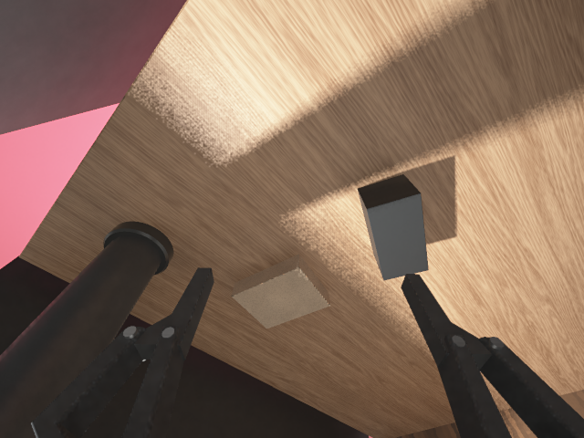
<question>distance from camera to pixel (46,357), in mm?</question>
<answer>202 mm.</answer>
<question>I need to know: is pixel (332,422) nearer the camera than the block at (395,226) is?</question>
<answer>No.</answer>
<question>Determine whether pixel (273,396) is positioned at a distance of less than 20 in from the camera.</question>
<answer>No.</answer>
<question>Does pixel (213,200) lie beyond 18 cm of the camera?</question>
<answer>Yes.</answer>
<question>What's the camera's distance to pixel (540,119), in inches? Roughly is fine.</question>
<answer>11 in.</answer>
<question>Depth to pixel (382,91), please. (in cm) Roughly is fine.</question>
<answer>26 cm.</answer>
